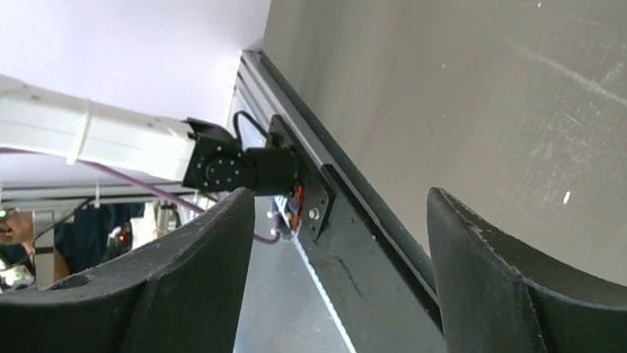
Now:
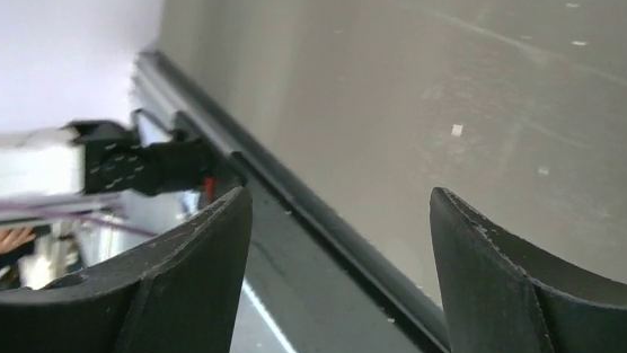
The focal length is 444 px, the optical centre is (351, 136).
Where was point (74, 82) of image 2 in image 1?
[186, 75]
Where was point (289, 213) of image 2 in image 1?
[374, 237]
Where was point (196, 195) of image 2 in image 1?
[285, 201]
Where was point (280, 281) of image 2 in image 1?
[359, 301]
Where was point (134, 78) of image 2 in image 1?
[239, 73]
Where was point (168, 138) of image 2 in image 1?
[264, 140]
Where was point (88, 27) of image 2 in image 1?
[201, 25]
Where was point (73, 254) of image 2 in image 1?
[173, 222]
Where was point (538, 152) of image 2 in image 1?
out of view
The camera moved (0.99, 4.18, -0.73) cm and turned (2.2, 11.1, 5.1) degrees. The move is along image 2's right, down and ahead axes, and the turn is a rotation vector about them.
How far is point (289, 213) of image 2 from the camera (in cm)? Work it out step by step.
In image 1: (374, 237)
Lens distortion: small
Without the rotation = (374, 237) rotated by (-2.2, -11.1, -5.1) degrees = (297, 257)
Parallax in y = 257 − 213 = 44 px
Pixels from centre = 257 − 136 = 121 px
Depth = (focal length × move down − pixels from centre × move ahead) ÷ parallax = (444 × 4.18 − 121 × (-0.73)) ÷ 44 = (1855.92 − (-88.33)) ÷ 44 = 1944.25 ÷ 44 = 44.2 cm
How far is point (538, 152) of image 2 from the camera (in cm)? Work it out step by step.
In image 1: out of view, so can't triangulate
Depth ≈ 25.1 cm
